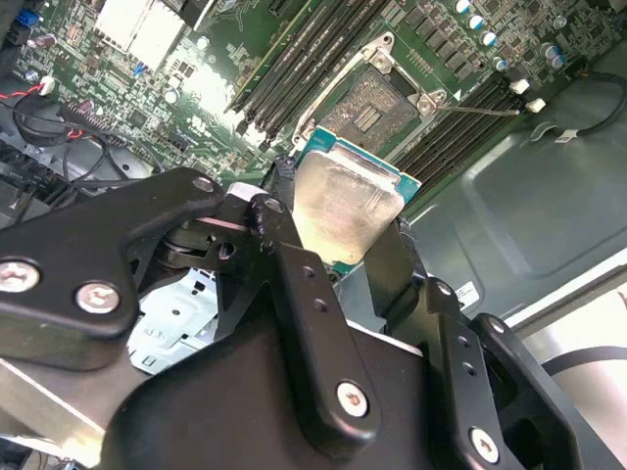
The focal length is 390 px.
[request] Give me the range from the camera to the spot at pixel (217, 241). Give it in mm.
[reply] approx. 104 millimetres
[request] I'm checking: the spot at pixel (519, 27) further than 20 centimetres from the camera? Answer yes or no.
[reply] yes
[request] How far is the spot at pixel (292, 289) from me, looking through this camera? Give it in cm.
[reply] approx. 7.9 centimetres
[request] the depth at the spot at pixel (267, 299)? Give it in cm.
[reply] approx. 8.9 centimetres
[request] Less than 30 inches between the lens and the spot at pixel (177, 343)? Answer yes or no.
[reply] yes
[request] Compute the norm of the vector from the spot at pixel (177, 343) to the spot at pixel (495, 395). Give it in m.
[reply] approx. 0.275 metres
